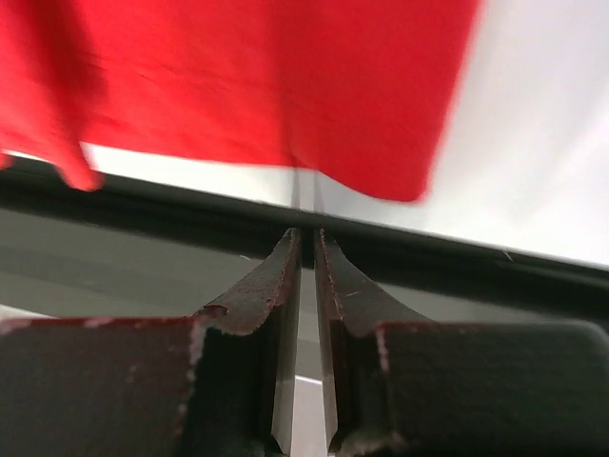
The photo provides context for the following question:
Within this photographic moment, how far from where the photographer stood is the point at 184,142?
0.149 meters

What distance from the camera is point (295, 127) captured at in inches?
5.29

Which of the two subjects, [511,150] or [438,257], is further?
[438,257]

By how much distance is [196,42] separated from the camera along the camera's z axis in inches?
4.56

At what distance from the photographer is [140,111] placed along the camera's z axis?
5.69 inches

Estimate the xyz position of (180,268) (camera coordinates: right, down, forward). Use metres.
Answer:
(-0.061, 0.018, 0.175)

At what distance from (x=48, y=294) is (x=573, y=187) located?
25.5cm

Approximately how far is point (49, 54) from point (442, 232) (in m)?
0.160

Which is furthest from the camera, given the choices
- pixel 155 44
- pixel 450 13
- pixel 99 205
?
pixel 99 205

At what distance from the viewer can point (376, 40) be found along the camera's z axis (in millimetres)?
103

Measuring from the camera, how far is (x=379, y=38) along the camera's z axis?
0.102 metres

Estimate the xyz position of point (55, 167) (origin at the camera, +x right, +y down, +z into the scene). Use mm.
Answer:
(-118, -29, 170)

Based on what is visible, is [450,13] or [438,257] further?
[438,257]

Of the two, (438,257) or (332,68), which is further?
(438,257)

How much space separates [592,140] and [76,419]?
133 millimetres

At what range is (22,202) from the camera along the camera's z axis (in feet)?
0.578

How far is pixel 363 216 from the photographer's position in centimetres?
15.2

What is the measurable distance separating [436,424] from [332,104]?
0.106 m

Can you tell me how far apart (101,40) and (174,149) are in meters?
0.045

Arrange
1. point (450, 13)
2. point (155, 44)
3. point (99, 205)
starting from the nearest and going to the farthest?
1. point (450, 13)
2. point (155, 44)
3. point (99, 205)

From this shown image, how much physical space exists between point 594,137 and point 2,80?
0.198m

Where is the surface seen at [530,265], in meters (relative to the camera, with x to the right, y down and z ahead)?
(0.089, 0.014, 0.147)

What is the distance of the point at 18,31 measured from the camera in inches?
4.83
